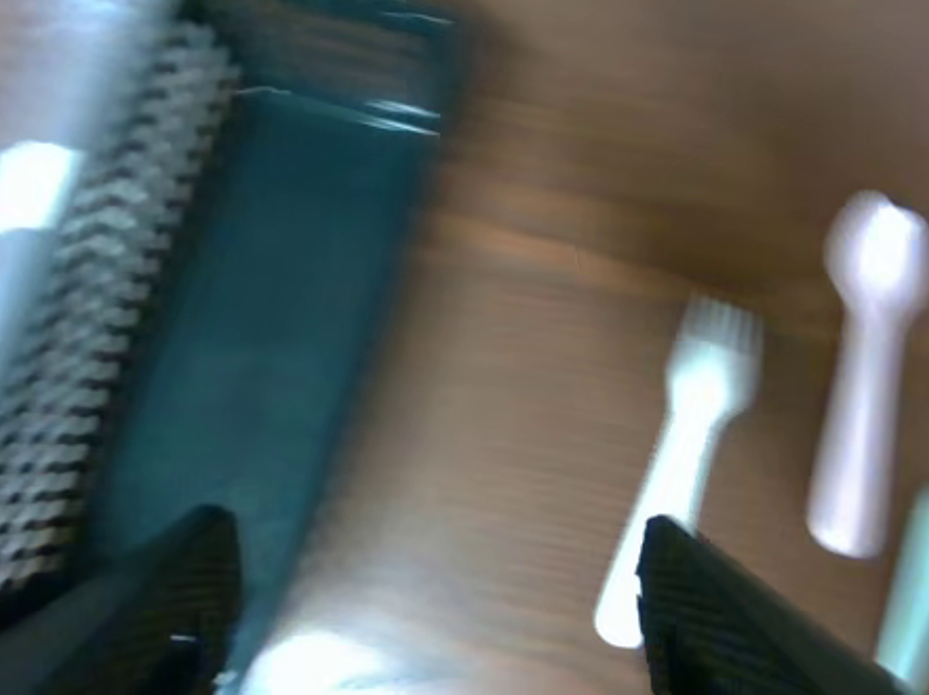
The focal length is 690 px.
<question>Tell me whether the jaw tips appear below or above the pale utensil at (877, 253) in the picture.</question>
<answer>Below</answer>
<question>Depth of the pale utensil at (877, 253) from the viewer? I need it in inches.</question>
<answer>Around 12 inches</answer>
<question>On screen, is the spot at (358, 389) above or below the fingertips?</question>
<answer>Above</answer>
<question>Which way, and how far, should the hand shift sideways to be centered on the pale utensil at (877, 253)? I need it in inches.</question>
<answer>Right: 8 inches</answer>
